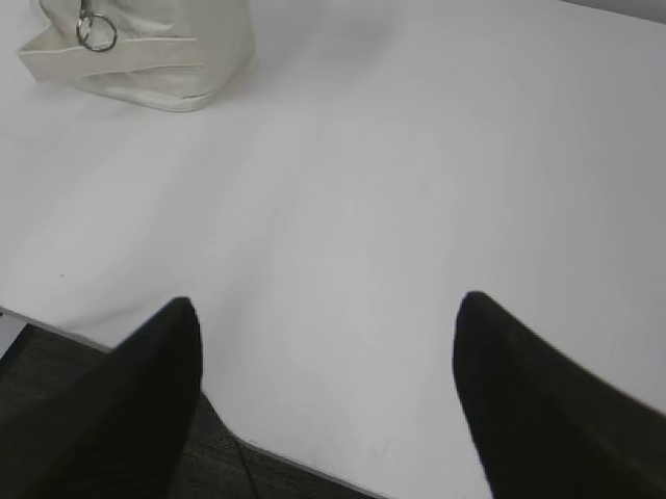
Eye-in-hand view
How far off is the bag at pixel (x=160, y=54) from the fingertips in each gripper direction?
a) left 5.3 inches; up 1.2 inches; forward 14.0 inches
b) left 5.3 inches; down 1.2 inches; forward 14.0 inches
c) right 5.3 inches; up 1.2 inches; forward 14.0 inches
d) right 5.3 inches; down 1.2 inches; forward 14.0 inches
a)
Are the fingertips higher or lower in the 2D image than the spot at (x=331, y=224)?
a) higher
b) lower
b)
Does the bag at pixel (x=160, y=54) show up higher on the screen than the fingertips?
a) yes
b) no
a)
